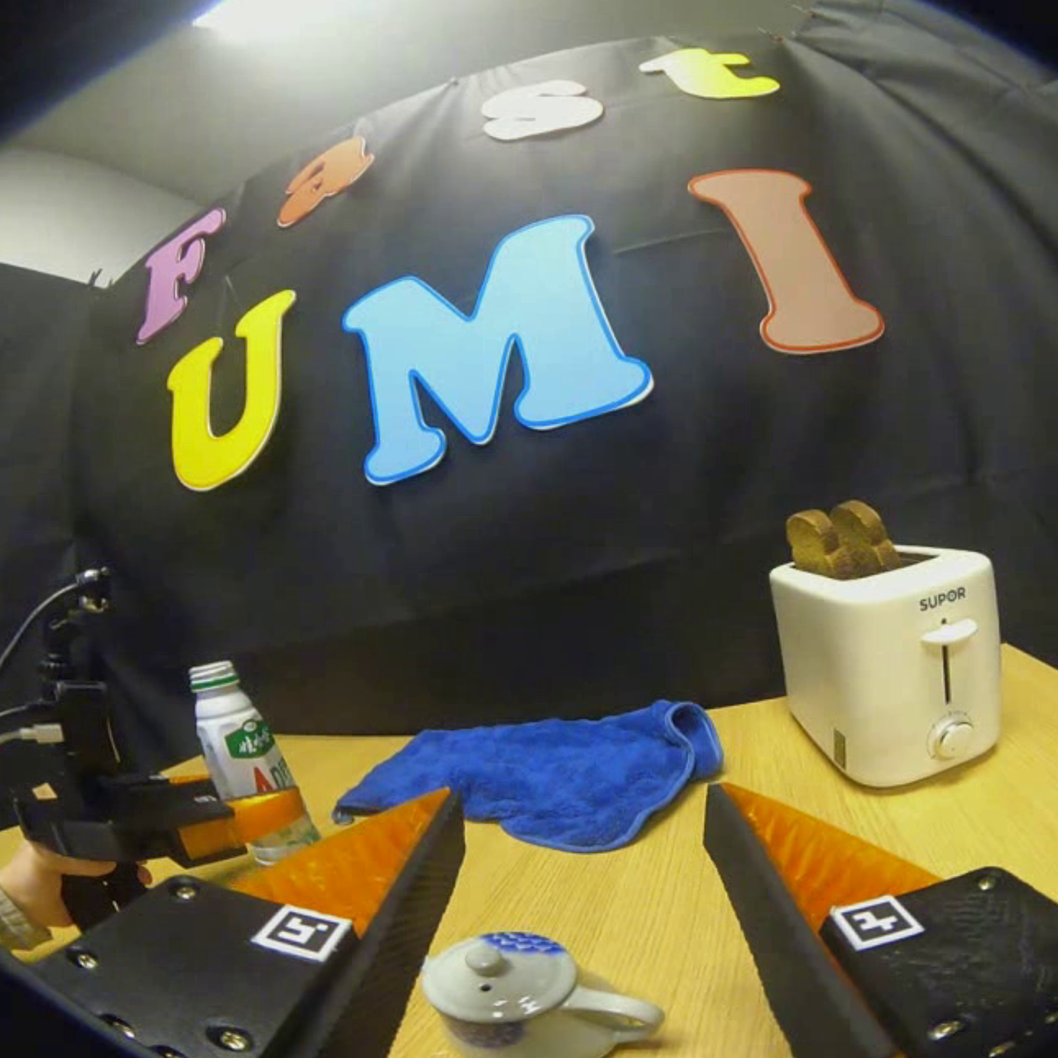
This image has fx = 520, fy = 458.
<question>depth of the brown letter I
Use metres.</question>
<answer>0.493 m</answer>
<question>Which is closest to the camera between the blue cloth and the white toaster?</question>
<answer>the white toaster</answer>
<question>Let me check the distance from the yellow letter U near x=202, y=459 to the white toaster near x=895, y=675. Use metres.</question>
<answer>0.908 m</answer>
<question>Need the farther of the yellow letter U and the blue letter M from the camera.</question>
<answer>the yellow letter U</answer>
